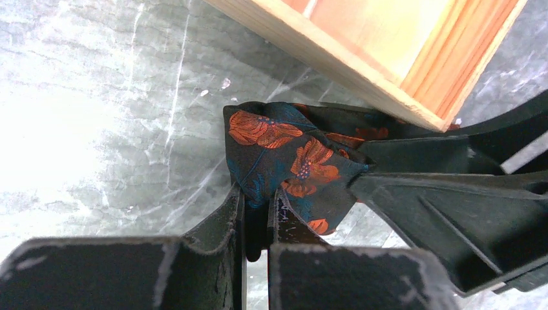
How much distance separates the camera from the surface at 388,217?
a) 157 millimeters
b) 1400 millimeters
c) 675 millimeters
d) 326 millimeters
a) 157 millimeters
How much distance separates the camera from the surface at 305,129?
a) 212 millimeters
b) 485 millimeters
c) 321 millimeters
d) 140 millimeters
d) 140 millimeters
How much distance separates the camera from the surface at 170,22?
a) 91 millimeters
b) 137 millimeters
b) 137 millimeters
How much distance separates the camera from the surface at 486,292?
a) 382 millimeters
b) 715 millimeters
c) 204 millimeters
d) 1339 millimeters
a) 382 millimeters
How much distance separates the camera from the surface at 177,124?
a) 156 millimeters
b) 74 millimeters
a) 156 millimeters
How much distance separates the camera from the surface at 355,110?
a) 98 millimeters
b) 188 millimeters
b) 188 millimeters
